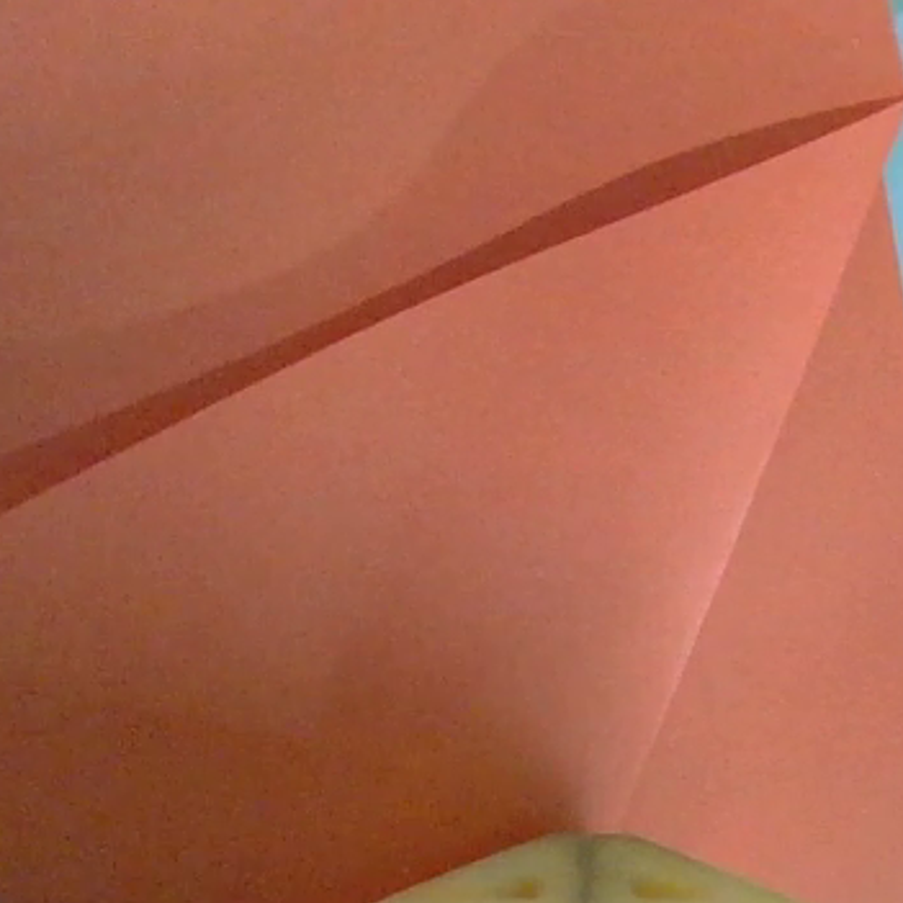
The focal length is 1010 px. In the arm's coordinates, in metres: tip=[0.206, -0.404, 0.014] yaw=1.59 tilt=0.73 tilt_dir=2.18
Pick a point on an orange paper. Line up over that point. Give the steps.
Orange paper: at (343, 441)
Spot straight below the gripper: (585, 827)
Offset right in the image ≈ -0.024 m
Offset up in the image ≈ 0.036 m
Image right, in the arm's axes = (cos(yaw), sin(yaw)) = (cos(1.59), sin(1.59)) = (-0.019, 1.000)
Image up, in the arm's axes = (-sin(yaw), cos(yaw)) = (-1.000, -0.019)
Move = offset right · image right + offset up · image up = -0.024 · (-0.019, 1.000) + 0.036 · (-1.000, -0.019) = (-0.036, -0.025) m
Goal = tip + move = (0.206, -0.404) + (-0.036, -0.025) = (0.170, -0.429) m
Length of the move = √((-0.036)² + (-0.025)²) = 0.044 m
Already lined up (within 0.02 m)? 0.044 ≥ 0.02, so no
